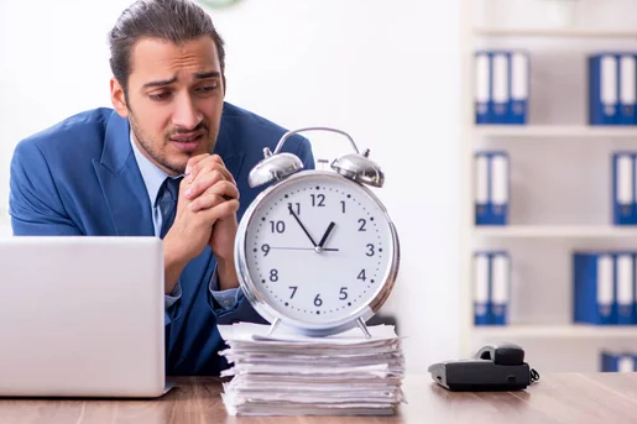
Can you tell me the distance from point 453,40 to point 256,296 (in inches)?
136

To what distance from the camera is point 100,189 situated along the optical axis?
7.28ft

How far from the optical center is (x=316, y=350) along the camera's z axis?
4.83 feet

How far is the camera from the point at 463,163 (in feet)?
14.6

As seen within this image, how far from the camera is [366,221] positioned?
1.55m

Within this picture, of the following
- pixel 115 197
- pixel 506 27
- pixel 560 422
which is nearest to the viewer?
pixel 560 422

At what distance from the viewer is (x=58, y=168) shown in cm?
222

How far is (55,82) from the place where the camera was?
468 centimetres

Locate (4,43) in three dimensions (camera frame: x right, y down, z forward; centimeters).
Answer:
(-138, -74, 467)

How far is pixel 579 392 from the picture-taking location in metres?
1.65

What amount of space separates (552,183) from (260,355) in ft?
11.5

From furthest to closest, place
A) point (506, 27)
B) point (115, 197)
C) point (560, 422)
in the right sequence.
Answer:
1. point (506, 27)
2. point (115, 197)
3. point (560, 422)

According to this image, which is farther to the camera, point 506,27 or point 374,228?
point 506,27

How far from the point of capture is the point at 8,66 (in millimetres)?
4681

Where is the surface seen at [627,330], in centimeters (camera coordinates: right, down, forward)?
(129, 49, 444)

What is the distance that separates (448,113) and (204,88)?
274cm

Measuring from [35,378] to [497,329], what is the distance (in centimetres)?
311

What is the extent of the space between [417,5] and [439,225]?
0.99 m

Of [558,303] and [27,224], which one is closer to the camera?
[27,224]

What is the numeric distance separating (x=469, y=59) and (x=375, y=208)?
2.96 meters

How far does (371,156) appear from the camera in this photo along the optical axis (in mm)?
4849

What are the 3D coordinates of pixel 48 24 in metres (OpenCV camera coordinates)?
(-1.19, -0.83, 4.69)
